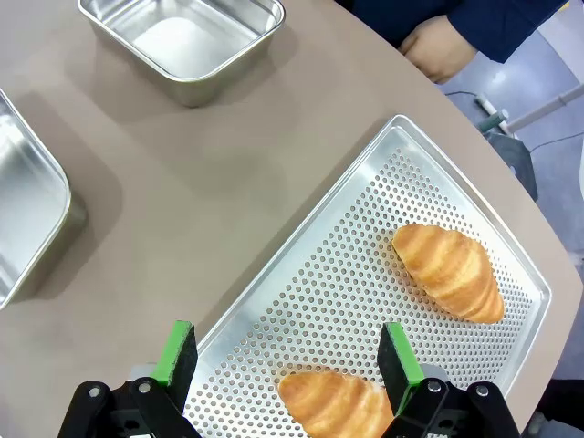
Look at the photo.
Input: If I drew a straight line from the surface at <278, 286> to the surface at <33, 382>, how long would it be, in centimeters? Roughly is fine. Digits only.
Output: 25
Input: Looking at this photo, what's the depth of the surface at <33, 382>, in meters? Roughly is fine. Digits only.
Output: 0.20
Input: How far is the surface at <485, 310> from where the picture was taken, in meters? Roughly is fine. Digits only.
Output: 0.26
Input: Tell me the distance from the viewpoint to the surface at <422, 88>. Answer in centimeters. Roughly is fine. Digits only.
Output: 33
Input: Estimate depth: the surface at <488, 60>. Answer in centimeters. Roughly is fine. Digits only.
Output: 159
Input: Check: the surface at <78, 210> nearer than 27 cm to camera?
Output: Yes
